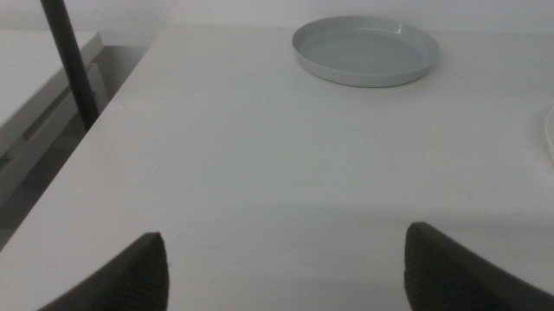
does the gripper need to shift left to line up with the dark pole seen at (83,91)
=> yes
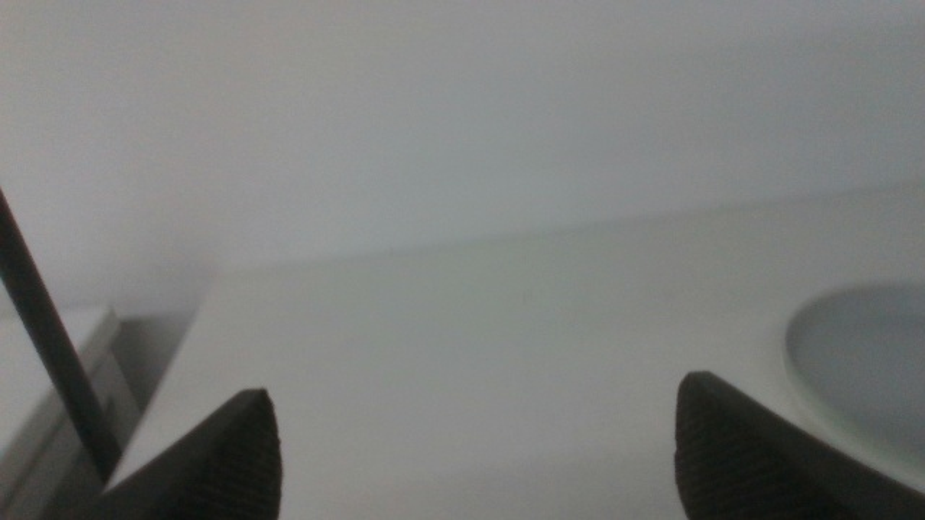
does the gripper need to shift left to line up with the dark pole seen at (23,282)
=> yes
